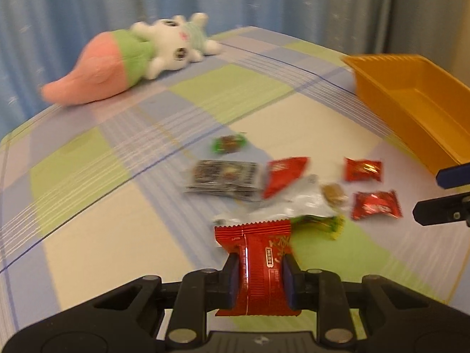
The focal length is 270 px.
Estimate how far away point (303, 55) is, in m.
0.533
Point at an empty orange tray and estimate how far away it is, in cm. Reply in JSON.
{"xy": [429, 107], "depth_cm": 40.1}
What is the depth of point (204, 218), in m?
0.266
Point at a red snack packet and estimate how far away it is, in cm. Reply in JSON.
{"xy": [259, 265], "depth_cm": 14.6}
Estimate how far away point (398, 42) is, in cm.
108.3
